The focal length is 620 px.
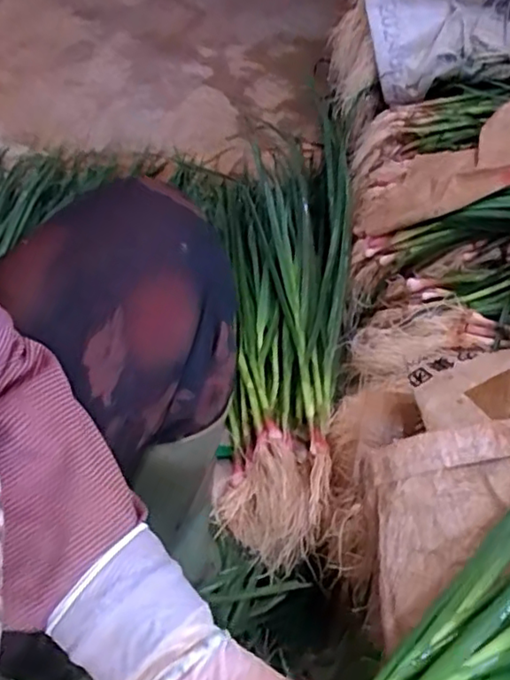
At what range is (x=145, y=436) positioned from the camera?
388 mm

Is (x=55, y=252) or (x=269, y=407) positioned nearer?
(x=55, y=252)

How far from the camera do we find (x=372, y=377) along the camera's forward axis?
2.172 ft

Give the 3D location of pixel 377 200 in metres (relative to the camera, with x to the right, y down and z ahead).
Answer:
(0.153, -0.174, 0.766)

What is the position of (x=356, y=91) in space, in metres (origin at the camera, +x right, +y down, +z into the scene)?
(0.140, -0.344, 0.848)

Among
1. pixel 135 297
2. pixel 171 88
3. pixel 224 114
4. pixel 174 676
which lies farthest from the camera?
pixel 171 88

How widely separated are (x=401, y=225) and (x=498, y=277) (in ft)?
0.40

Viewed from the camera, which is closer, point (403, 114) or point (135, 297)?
point (135, 297)

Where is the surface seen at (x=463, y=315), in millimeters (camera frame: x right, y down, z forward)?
(211, -25, 620)

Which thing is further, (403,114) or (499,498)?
(403,114)

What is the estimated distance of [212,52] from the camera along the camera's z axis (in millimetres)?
1397

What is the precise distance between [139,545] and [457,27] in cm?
74.7

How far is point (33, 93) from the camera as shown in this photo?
4.238 ft

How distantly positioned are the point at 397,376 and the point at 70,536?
425 mm

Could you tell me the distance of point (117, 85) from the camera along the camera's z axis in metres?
1.35

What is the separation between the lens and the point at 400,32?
2.616ft

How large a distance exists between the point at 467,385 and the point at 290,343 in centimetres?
24.6

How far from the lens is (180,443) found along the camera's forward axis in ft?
1.36

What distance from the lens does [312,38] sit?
4.819 feet

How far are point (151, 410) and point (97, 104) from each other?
106.6cm

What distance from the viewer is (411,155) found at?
0.79 metres

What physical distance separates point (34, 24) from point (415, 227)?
1.26 meters

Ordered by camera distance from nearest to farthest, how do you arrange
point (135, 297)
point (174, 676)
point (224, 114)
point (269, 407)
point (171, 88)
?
point (174, 676)
point (135, 297)
point (269, 407)
point (224, 114)
point (171, 88)
